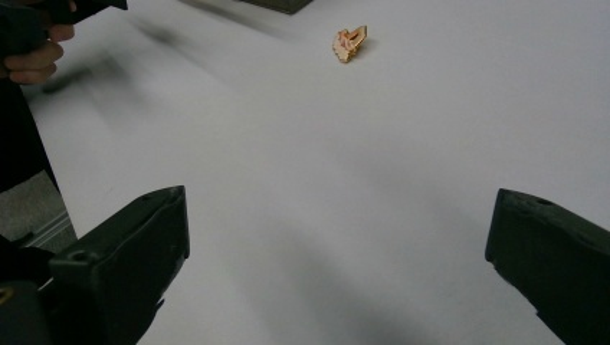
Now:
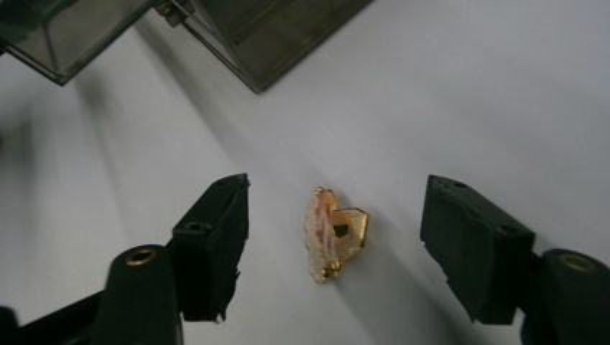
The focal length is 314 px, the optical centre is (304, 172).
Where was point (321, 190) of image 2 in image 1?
[341, 31]
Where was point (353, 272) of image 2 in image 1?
[362, 56]
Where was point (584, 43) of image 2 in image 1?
out of view
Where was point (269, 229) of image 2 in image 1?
[314, 55]
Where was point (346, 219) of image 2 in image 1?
[356, 32]
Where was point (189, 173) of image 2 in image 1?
[256, 49]
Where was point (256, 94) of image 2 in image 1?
[289, 15]
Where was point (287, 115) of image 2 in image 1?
[312, 18]
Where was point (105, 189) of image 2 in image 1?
[196, 68]
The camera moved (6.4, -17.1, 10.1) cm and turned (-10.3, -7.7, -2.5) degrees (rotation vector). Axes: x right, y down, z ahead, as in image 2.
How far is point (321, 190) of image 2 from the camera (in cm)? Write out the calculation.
Same point in image 1: (341, 31)
Lens distortion: small
Without the rotation = (341, 31) rotated by (10.3, 7.7, 2.5) degrees = (400, -46)
Disparity in y = -46 - 190 = -236 px
Pixels from centre = -46 - 172 = -218 px
Depth = (focal length × move down - pixels from centre × move ahead) / disparity = (314 × (-17.1) - (-218) × 10.1) / (-236) = (-5369.4 - (-2201.8)) / (-236) = -3167.6 / (-236) = 13.4 cm
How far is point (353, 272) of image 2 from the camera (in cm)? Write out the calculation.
Same point in image 1: (362, 56)
Lens distortion: small
Without the rotation = (362, 56) rotated by (10.3, 7.7, 2.5) degrees = (422, -16)
Disparity in y = -16 - 272 = -288 px
Pixels from centre = -16 - 172 = -188 px
Depth = (focal length × move down - pixels from centre × move ahead) / disparity = (314 × (-17.1) - (-188) × 10.1) / (-288) = (-5369.4 - (-1898.8)) / (-288) = -3470.6 / (-288) = 12.1 cm
